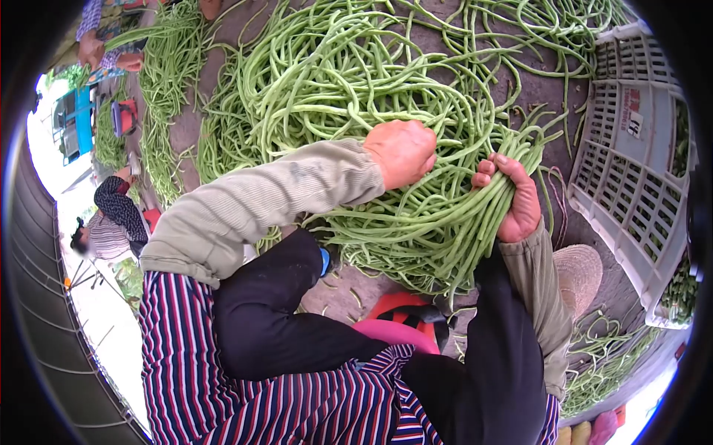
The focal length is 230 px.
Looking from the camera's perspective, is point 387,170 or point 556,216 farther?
point 556,216

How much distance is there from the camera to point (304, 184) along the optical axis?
0.202 metres

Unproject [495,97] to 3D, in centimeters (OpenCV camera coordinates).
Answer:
(24.4, -22.5, 30.5)

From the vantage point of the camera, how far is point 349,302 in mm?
709

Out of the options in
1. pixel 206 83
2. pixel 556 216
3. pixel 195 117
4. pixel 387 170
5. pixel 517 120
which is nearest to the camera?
pixel 387 170

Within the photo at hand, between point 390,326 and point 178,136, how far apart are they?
0.965m

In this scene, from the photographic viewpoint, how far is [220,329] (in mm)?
166

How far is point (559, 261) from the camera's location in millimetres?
376

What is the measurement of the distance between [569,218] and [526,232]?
0.283 m

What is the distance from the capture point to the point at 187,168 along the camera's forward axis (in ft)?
2.312

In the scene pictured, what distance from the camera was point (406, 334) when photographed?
0.447 meters

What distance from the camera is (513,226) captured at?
229mm

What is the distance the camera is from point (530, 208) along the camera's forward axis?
0.209 metres

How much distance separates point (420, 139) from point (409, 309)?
0.419 metres

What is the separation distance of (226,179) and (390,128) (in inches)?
7.31

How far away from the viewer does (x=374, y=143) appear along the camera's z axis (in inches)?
9.65

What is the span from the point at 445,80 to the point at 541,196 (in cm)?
29.2

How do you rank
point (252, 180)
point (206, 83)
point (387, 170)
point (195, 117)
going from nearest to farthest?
point (252, 180) → point (387, 170) → point (206, 83) → point (195, 117)

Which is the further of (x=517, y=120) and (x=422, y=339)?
(x=422, y=339)

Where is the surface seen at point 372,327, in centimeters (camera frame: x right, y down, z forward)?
(3.2, 23.0, 46.8)

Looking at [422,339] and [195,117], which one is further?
[195,117]

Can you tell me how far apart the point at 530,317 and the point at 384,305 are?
421 mm

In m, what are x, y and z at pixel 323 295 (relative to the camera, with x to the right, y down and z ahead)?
(-0.116, 0.243, 0.740)
